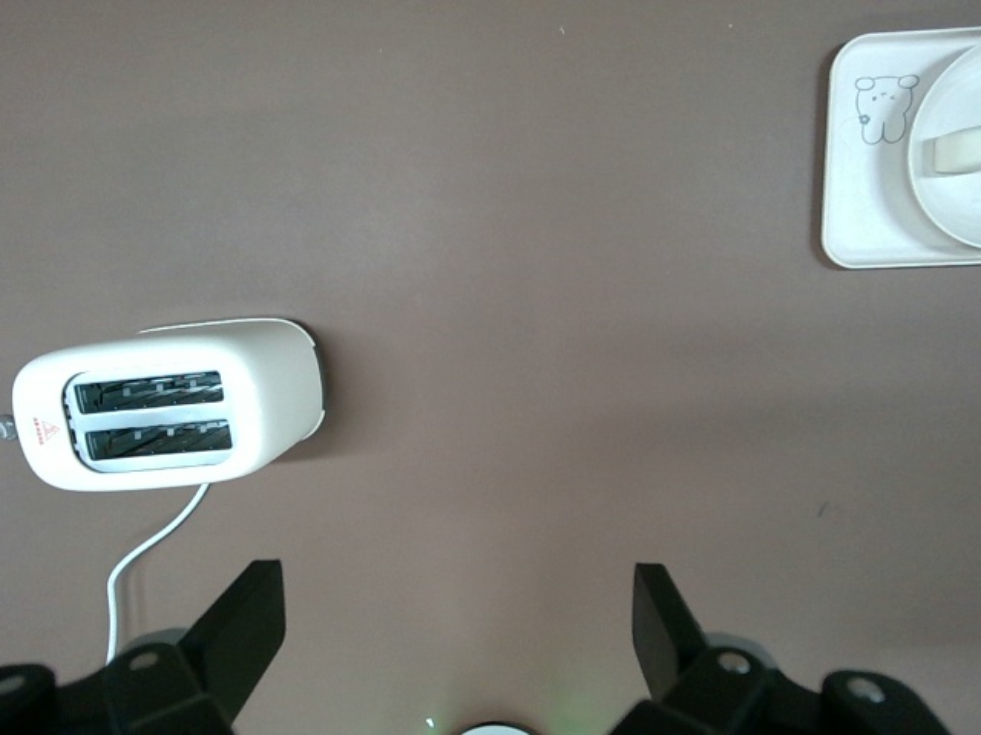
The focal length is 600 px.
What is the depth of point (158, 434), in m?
0.55
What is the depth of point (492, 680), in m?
0.70
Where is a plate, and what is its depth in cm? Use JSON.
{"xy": [954, 207], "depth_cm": 59.0}
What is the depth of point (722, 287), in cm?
61.5
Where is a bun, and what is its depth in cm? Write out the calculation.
Location: (954, 153)
Edge pixels: (957, 130), (957, 173)
Size in pixels = 173 - 130 = 43 px
Actual size ≈ 4.0 cm
Depth = focal length · actual size / size in pixels = 600 · 4.0 / 43 = 55.8 cm
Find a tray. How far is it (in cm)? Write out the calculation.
Location: (862, 207)
Edge pixels: (901, 32), (901, 267)
Size in pixels = 267 - 32 = 235 px
Actual size ≈ 22.3 cm
Depth = focal length · actual size / size in pixels = 600 · 22.3 / 235 = 56.9 cm
